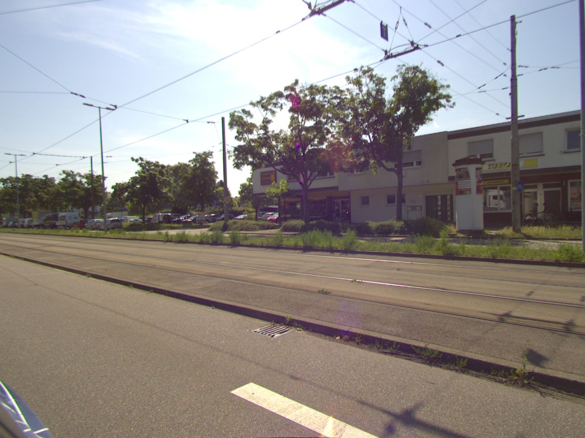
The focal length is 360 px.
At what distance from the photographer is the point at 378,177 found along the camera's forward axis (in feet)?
101

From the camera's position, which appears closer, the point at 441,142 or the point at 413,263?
the point at 413,263

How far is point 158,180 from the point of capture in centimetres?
4473

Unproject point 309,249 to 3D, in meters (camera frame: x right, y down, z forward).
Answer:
(0.66, 1.13, 13.71)

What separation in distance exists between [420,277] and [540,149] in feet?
68.9

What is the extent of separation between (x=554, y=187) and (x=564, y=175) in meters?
1.40

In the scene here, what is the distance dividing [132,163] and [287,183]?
23.2m

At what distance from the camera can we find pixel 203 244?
18.4m

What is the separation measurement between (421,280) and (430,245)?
4650 mm

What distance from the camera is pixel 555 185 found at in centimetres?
2501

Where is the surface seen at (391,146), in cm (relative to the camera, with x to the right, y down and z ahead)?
(610, -431, 2221)

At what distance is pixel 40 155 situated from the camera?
75.0ft

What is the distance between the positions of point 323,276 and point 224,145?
1109 inches

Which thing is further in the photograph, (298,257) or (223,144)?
(223,144)

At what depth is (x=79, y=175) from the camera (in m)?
61.1

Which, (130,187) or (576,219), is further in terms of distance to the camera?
(130,187)

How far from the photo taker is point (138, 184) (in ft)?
158

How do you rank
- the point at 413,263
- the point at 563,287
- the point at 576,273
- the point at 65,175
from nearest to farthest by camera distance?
the point at 563,287 → the point at 576,273 → the point at 413,263 → the point at 65,175

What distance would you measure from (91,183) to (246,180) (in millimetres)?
25099

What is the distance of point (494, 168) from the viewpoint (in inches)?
979

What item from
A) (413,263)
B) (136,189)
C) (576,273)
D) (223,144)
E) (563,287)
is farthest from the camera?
(136,189)

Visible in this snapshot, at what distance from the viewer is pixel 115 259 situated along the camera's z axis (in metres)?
14.0

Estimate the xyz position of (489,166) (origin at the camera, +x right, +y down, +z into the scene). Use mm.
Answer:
(13732, -3581, 25064)
